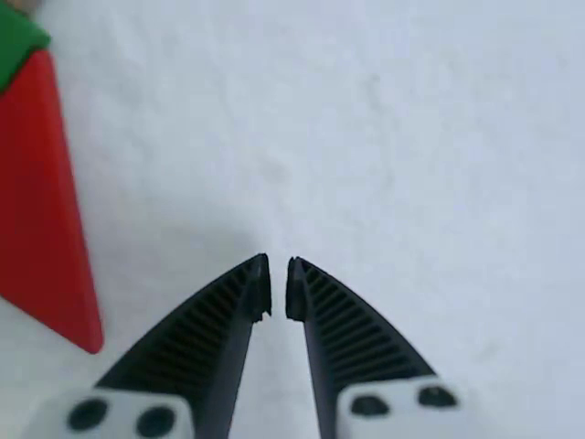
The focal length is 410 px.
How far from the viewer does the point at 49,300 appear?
14.2cm

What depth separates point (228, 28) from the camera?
0.143 m

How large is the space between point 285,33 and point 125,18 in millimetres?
54

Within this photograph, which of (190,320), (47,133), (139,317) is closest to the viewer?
(190,320)

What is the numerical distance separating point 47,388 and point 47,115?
0.102 meters

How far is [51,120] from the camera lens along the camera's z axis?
133 mm

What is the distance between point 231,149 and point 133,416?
0.100m

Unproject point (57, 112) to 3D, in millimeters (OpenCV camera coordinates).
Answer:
(-80, -35, 135)

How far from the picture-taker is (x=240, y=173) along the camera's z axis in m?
0.153

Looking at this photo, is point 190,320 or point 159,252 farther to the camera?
point 159,252

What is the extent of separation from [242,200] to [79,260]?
59mm

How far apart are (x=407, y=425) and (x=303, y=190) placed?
98 mm

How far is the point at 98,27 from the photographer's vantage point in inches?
5.49

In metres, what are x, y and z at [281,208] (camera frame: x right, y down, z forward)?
(-0.008, -0.005, 0.157)

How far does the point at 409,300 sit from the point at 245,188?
8.0cm

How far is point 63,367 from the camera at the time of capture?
0.511 feet

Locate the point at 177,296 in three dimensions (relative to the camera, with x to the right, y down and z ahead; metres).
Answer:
(-0.048, 0.030, 0.160)

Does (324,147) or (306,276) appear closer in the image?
(306,276)

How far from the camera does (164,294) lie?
159 mm

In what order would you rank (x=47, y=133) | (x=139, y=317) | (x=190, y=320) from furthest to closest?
(x=139, y=317) > (x=47, y=133) > (x=190, y=320)

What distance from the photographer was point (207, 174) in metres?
0.152

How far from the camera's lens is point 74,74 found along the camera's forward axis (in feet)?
0.467
